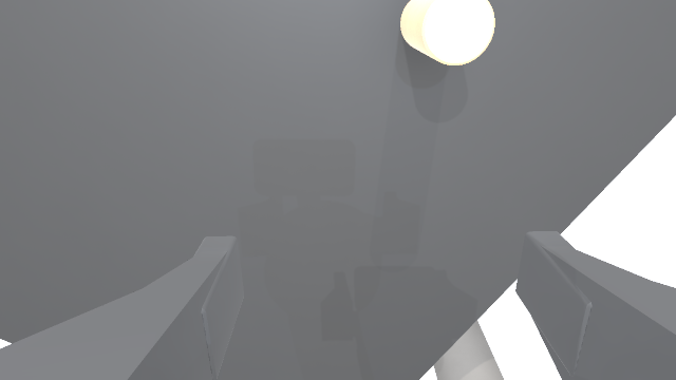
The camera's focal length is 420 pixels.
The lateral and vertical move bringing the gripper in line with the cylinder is 5 cm to the right and 5 cm up.
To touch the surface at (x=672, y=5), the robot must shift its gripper 22 cm to the right, 6 cm up and 22 cm forward.
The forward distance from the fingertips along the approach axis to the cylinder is 14 cm.
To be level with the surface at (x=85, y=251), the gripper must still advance 23 cm.
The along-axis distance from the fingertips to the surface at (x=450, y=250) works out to 23 cm.
